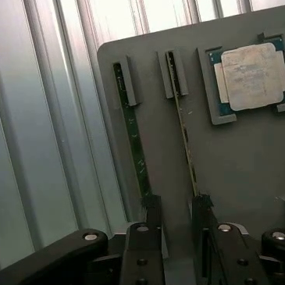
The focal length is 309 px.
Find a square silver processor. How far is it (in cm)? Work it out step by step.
Position in the image: (252, 78)
Edge pixels: (249, 46), (261, 107)
Size in pixels = √((261 - 249)² + (107 - 46)²) = 62 px
True size ≈ 4.4 cm
Depth = focal length · true size / size in pixels = 309 · 4.4 / 62 = 21.9 cm
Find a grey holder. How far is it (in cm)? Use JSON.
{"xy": [256, 172], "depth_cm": 23.2}
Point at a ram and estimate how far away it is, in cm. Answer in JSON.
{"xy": [185, 140], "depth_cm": 22.0}
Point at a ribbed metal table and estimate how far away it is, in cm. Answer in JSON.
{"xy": [6, 116], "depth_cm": 24.0}
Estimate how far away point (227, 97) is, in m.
0.22
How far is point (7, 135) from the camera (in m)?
0.24
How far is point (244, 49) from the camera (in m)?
0.21
